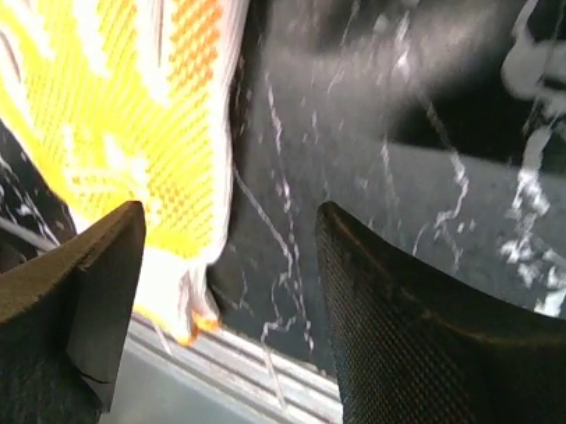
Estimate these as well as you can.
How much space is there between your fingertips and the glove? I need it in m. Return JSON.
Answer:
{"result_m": 0.077}
